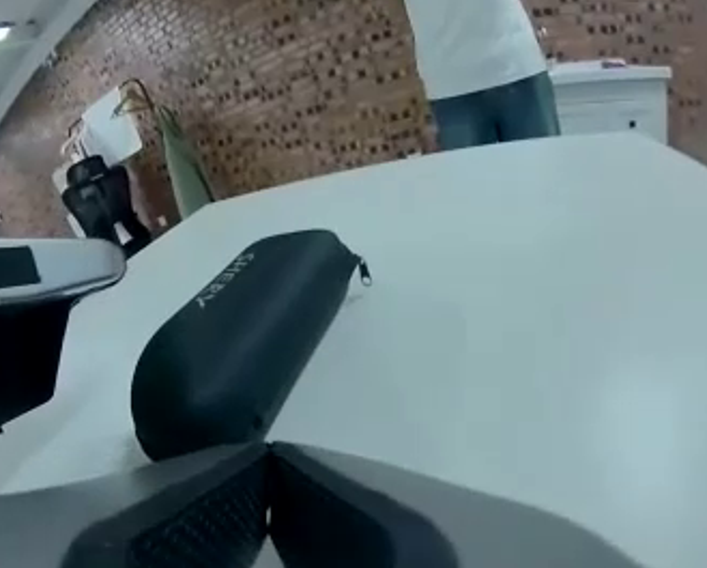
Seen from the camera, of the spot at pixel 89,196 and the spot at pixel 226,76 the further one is the spot at pixel 226,76.
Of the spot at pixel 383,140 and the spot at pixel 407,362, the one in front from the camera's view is the spot at pixel 407,362.
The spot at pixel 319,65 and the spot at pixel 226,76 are 0.66 meters apart.
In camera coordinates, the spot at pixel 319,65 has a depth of 1.77 meters.
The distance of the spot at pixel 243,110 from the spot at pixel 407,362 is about 2.33 meters.
